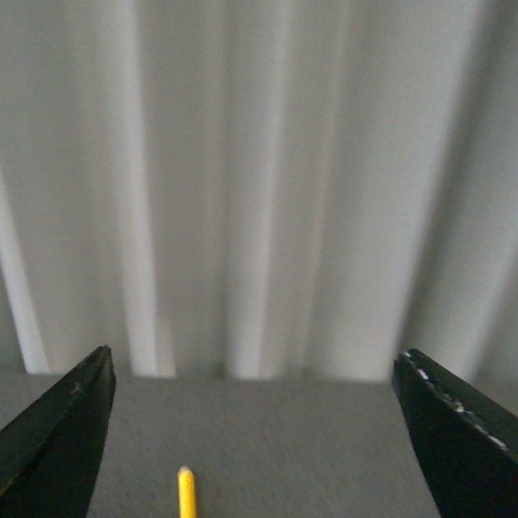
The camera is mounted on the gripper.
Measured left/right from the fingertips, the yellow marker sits 37 mm left.
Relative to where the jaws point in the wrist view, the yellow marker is 367 mm down.
